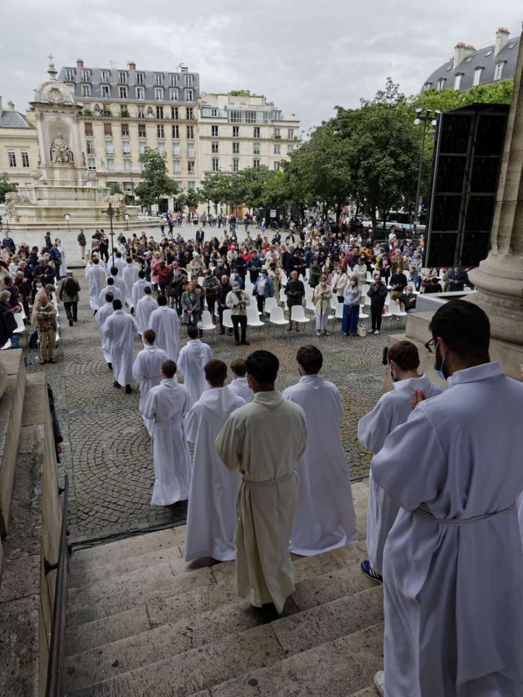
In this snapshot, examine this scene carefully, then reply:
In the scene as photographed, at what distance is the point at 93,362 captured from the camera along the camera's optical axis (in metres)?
11.1

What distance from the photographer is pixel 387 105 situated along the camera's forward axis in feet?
100.0

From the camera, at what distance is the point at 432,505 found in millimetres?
2086

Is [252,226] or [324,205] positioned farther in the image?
[252,226]

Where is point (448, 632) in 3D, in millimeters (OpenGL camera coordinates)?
(851, -1292, -2182)

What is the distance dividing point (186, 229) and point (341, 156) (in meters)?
22.6

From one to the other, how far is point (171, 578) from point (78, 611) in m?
0.76

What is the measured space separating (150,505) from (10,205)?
42326 millimetres

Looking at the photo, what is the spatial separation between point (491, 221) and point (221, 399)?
21.4ft

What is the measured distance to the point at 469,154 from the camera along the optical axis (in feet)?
25.9

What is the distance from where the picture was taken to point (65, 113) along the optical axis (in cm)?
4134

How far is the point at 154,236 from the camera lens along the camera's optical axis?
122 ft

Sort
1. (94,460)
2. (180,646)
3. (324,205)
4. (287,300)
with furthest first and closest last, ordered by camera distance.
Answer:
(324,205), (287,300), (94,460), (180,646)

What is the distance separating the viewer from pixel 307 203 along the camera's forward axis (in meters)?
42.1

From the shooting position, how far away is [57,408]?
8586mm

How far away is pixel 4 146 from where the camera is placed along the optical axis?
7044cm

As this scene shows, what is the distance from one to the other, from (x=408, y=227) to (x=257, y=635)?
43.8 metres

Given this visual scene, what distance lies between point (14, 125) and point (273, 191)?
51.2 metres

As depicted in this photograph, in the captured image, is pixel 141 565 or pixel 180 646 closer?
pixel 180 646

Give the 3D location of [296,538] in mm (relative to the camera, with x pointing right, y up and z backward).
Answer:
(341, -1838, -4652)

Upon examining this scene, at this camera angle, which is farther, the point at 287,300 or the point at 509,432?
the point at 287,300

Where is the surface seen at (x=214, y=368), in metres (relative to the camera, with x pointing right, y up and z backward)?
(-0.45, -0.19, -4.58)

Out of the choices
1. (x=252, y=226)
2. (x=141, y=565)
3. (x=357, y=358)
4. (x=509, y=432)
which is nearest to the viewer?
(x=509, y=432)
